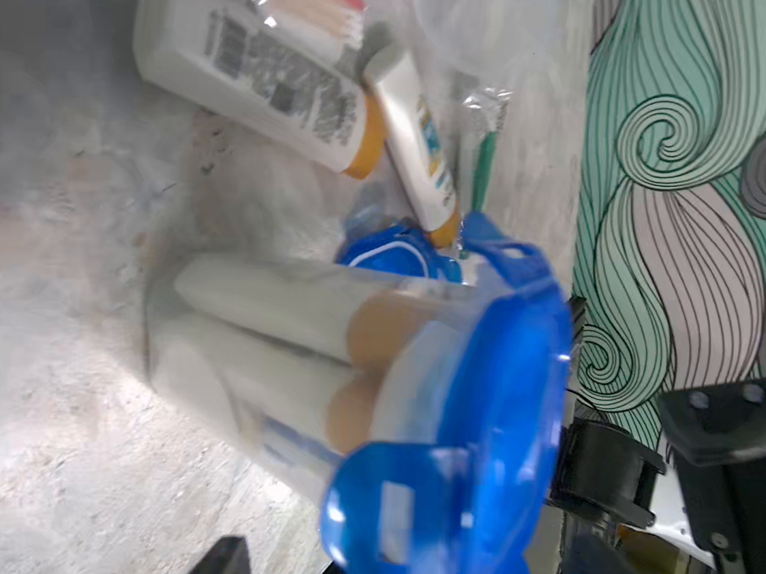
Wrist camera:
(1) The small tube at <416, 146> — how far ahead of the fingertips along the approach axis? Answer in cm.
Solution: Approximately 21.4 cm.
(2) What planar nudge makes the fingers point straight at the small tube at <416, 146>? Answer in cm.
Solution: It needs 0.6 cm right and 3.9 cm up.
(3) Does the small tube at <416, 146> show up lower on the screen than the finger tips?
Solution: No.
